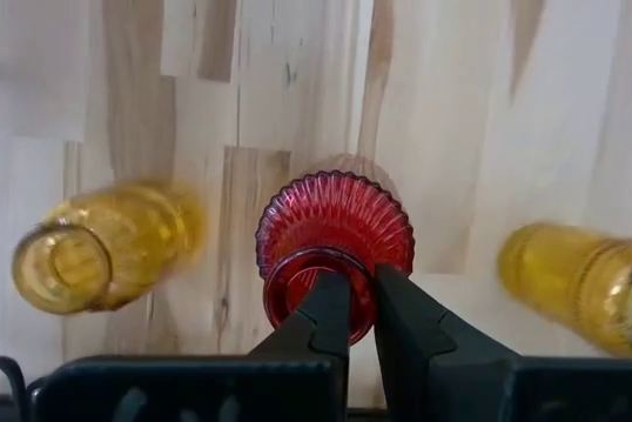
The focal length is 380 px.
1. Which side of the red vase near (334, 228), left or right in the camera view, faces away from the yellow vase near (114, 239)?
right
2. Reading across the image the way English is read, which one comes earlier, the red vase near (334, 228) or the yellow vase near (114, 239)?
the yellow vase
